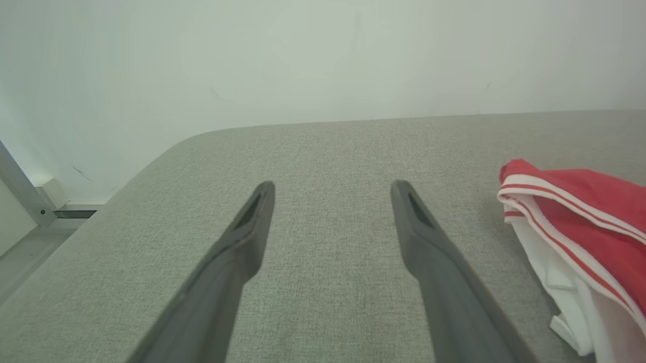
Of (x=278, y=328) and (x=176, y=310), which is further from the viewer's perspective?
(x=278, y=328)

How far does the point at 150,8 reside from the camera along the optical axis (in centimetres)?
58.5

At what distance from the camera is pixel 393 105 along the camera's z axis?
0.638 meters

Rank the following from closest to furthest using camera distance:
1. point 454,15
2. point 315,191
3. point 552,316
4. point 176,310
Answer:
point 176,310, point 552,316, point 315,191, point 454,15

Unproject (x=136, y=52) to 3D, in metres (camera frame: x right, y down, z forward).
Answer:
(-0.409, -0.285, 0.634)

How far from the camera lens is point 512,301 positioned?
7.38 inches

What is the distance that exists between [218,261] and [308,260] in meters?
0.168

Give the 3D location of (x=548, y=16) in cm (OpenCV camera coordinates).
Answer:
(43.1, -31.6, 51.7)

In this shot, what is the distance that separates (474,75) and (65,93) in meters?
0.961

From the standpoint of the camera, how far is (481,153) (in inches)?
12.99

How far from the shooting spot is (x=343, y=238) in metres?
0.249

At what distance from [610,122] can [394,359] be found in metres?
0.461

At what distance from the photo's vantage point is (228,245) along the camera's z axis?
7.9 centimetres

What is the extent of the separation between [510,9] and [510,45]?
0.065m

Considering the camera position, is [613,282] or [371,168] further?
[371,168]

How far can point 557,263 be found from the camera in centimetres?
18.7

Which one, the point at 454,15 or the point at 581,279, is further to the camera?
the point at 454,15

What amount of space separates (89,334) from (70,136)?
0.786 m

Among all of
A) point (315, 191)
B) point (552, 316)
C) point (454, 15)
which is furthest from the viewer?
point (454, 15)

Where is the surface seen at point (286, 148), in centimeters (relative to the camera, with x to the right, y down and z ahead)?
(-4.9, -4.7, 40.7)

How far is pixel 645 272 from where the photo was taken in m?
0.158

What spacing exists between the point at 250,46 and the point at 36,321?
55.6 centimetres

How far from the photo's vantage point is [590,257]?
176mm
